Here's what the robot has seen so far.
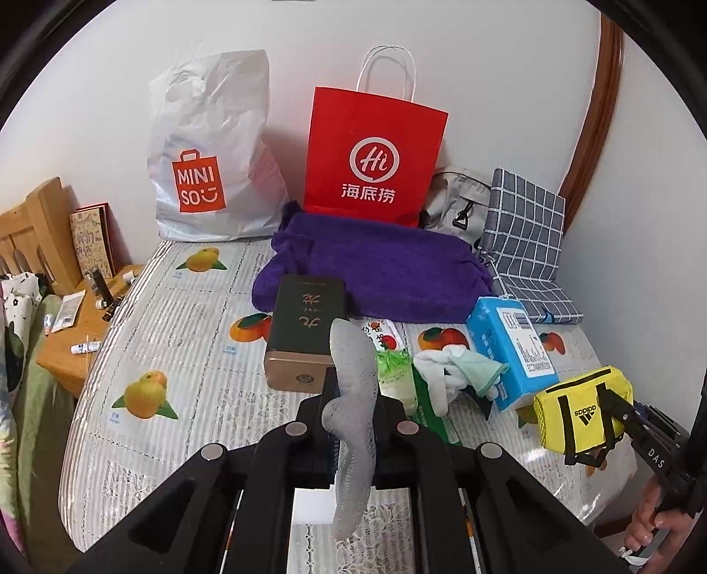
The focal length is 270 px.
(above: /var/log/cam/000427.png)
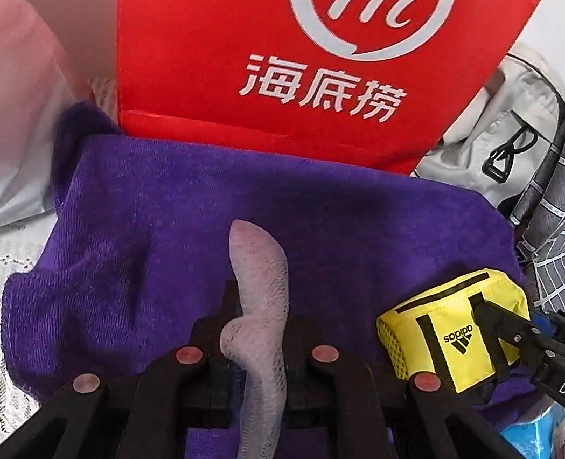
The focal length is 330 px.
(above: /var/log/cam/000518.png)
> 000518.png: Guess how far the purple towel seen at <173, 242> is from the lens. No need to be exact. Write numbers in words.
one hundred eighty-five millimetres
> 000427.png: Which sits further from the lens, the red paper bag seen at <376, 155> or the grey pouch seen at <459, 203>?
the grey pouch
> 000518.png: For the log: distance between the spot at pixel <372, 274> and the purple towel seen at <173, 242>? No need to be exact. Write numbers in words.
one hundred thirty-five millimetres
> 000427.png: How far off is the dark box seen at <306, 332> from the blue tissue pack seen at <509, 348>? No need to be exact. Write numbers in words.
two hundred forty-seven millimetres
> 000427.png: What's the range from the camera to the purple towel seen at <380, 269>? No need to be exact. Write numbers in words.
four hundred forty-six millimetres
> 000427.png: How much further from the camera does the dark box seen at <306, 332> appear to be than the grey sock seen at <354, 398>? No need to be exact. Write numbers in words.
one hundred seventy millimetres
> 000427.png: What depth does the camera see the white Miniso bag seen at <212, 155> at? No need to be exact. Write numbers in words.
two hundred ninety-eight millimetres
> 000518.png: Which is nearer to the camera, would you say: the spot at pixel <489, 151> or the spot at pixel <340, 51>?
the spot at pixel <340, 51>
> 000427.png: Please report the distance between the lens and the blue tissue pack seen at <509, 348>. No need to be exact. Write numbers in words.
two hundred ninety-seven millimetres
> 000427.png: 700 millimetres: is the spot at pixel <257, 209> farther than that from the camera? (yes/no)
no
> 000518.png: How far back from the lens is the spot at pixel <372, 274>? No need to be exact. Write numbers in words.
two hundred twenty-six millimetres
